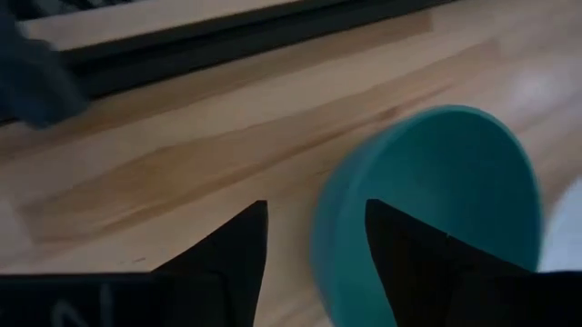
What is the fingertip distance to the teal bowl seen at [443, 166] in cm? A rough figure will do. Tell me briefly.
=> Around 13 cm, I'd say.
